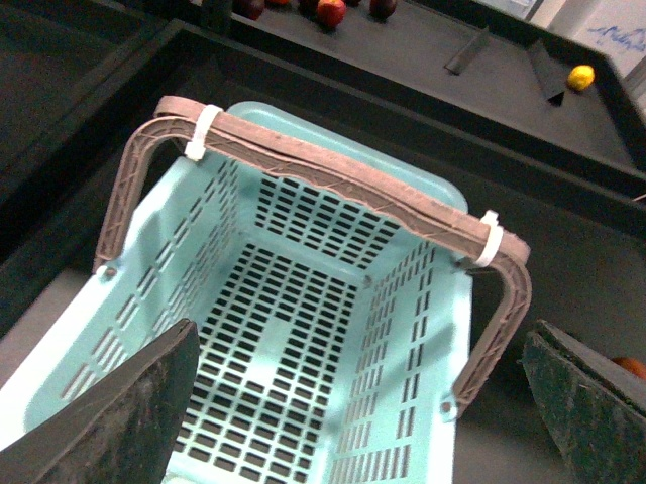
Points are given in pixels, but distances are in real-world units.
Input: How long would a straight line from pixel (33, 414) to pixel (167, 458) be?
Output: 21.8 cm.
Input: Which is the closer of the two, pixel (33, 414) or pixel (236, 297)?
Output: Pixel (33, 414).
Input: What is the true 3D distance from pixel (231, 407) to pixel (236, 297)?
Output: 13.7 cm.
Input: Compute the depth of pixel (16, 197) in camera coordinates.
Output: 45.8 cm.
